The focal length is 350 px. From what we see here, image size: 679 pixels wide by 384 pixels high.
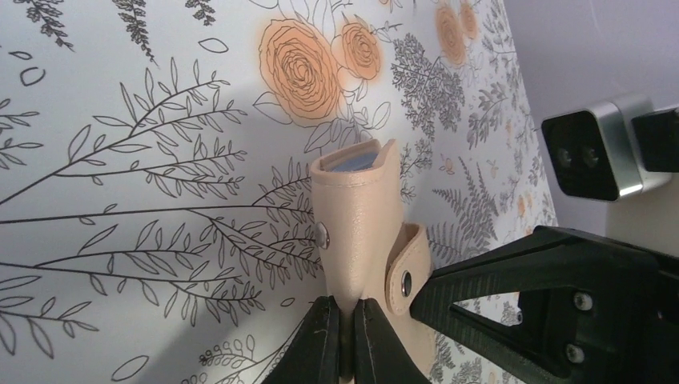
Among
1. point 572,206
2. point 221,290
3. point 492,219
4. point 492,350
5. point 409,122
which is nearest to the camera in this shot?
point 221,290

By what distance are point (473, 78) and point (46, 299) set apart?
0.26 metres

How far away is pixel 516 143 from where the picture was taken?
0.31 meters

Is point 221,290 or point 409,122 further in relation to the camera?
point 409,122

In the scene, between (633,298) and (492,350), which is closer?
(633,298)

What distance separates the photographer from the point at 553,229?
16.5 centimetres

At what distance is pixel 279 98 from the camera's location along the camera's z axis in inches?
4.77

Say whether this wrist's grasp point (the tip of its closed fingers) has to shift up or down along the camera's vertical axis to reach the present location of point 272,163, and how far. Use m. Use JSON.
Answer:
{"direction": "up", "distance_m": 0.044}

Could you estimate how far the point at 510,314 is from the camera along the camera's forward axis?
0.26 m

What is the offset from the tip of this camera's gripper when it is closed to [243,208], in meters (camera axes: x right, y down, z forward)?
(-0.032, -0.029, 0.012)

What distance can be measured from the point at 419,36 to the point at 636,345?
17.5 cm

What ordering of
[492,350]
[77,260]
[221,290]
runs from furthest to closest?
1. [492,350]
2. [221,290]
3. [77,260]

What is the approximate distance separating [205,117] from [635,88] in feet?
1.48

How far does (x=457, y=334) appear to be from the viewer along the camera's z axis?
0.15 meters

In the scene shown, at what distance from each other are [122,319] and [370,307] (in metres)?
0.06

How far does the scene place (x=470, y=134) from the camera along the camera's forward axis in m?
0.24

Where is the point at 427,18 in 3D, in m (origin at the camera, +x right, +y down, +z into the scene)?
(0.052, -0.105, 0.209)

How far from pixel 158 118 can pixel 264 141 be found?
0.03 m

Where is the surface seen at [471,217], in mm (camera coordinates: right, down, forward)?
(85, 17, 227)

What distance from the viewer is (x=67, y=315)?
0.241ft

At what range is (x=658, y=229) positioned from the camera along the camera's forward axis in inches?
5.35

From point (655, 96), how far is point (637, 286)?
1.166ft

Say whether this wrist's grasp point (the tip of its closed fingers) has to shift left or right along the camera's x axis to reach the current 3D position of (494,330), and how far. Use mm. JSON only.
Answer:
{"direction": "right", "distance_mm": 65}

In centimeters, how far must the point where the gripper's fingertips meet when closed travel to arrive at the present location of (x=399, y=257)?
4.1

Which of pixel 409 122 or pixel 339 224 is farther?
pixel 409 122

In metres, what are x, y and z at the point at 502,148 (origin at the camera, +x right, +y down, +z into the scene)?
(0.132, -0.035, 0.283)

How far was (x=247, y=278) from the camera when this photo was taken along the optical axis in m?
0.10
